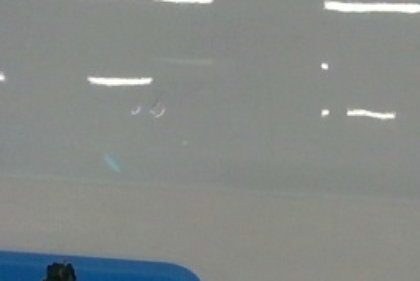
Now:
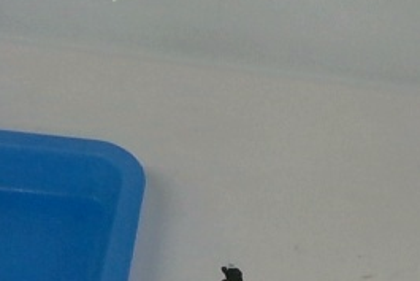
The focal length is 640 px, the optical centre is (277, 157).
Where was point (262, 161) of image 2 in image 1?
[309, 275]
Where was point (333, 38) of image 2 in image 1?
[371, 164]
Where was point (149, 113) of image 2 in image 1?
[211, 238]
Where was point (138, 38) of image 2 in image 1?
[202, 175]
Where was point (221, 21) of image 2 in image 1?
[271, 155]
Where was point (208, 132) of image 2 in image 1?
[261, 252]
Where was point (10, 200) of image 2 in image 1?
out of view
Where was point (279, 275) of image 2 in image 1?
out of view
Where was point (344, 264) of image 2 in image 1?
out of view
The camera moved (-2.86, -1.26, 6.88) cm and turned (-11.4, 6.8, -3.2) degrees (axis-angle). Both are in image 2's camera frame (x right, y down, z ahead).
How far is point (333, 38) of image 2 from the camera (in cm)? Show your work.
Match in image 1: (371, 164)
Lens distortion: small
Without the rotation = (371, 164) rotated by (11.4, -6.8, 3.2) degrees = (298, 39)
Shift in x = 298 - 333 = -35 px
Pixels from centre = 298 - 277 = 21 px
Depth = (focal length · move right - pixels from centre · move ahead) / shift = (640 · (-2.86) - 21 · 6.88) / (-35) = (-1830.4 - 144.48) / (-35) = -1974.88 / (-35) = 56.4 cm
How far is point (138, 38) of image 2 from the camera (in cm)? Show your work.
Match in image 1: (202, 175)
Lens distortion: small
Without the rotation = (202, 175) rotated by (11.4, -6.8, 3.2) degrees = (124, 39)
Shift in x = 124 - 138 = -14 px
Pixels from centre = 124 - 277 = -153 px
Depth = (focal length · move right - pixels from centre · move ahead) / shift = (640 · (-2.86) - (-153) · 6.88) / (-14) = (-1830.4 - (-1052.64)) / (-14) = -777.76 / (-14) = 55.6 cm
